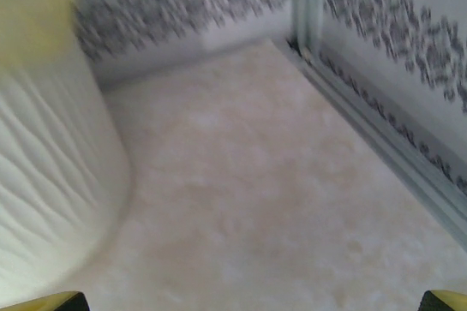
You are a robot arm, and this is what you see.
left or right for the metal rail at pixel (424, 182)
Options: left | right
right
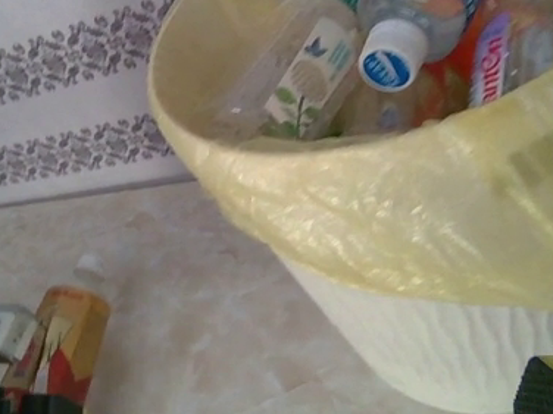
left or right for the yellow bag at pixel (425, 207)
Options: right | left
right
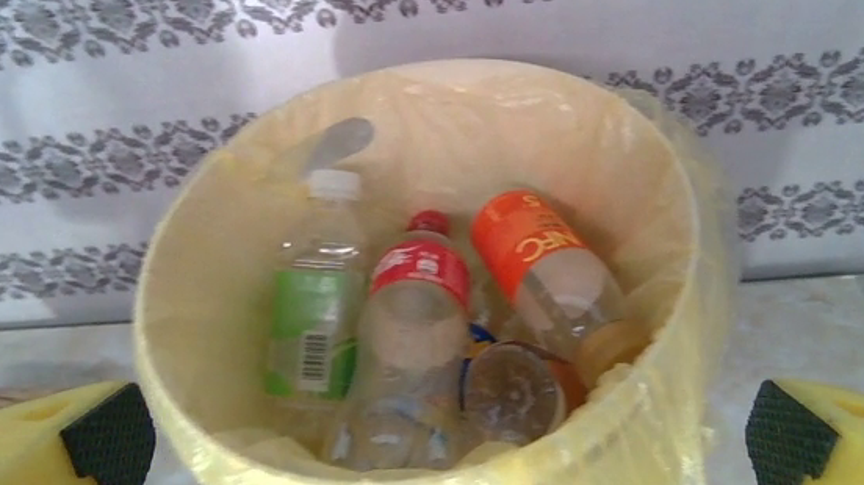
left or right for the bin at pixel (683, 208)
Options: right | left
right
